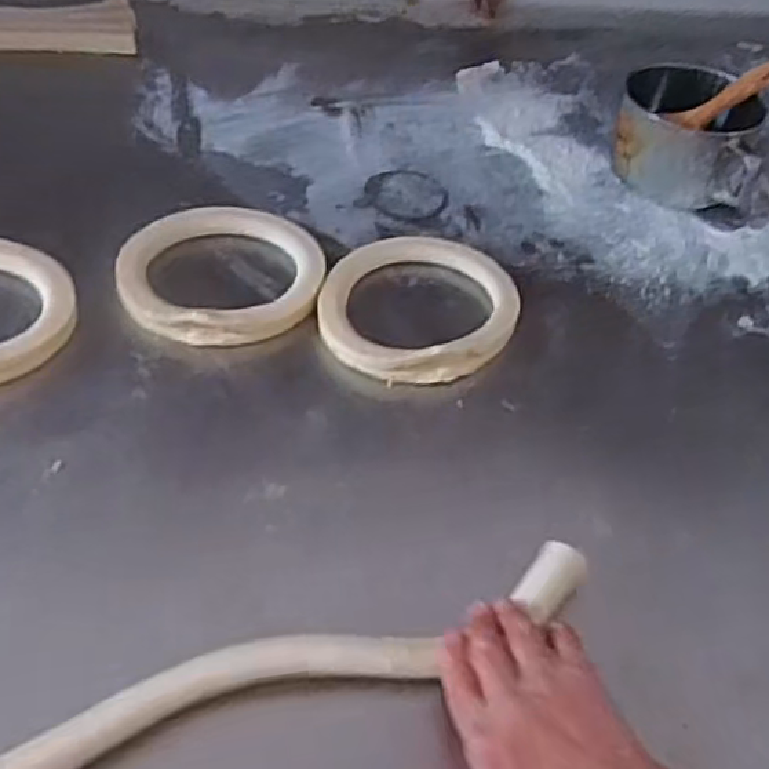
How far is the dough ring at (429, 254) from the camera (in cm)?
76.0
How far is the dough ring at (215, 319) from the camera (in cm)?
76.3
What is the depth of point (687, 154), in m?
0.87
